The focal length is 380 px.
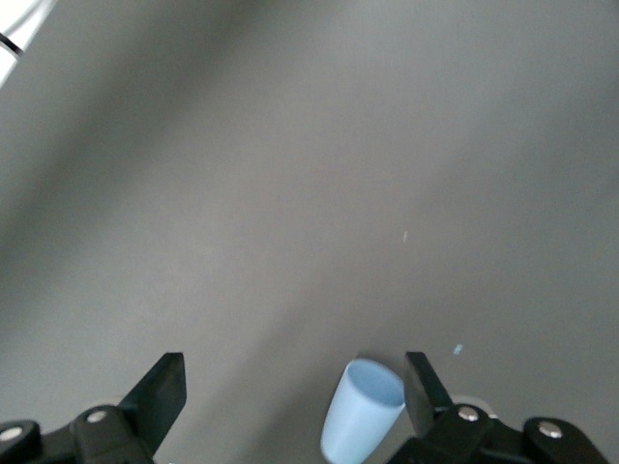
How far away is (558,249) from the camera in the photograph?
43.7 centimetres

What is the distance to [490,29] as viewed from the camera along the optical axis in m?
0.414

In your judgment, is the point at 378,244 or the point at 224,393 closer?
the point at 378,244

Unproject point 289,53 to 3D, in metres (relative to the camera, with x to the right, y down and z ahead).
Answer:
(-0.026, -0.208, 0.429)

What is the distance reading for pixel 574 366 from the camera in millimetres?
451

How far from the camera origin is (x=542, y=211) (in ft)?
1.420

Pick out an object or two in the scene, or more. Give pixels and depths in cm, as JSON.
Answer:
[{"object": "cup", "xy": [363, 415], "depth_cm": 41.4}]

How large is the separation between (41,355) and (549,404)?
65.7 centimetres

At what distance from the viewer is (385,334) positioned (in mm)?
461

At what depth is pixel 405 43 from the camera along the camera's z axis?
42.1 cm

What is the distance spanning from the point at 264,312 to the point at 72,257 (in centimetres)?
25.7

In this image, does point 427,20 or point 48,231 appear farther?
point 48,231

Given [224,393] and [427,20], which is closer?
[427,20]

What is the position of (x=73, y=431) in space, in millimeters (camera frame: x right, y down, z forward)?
(-64, 53, 100)

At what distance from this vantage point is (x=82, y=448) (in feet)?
0.300

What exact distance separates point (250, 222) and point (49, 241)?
0.856 feet

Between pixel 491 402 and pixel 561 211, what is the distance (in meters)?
0.248

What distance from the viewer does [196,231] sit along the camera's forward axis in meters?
0.461
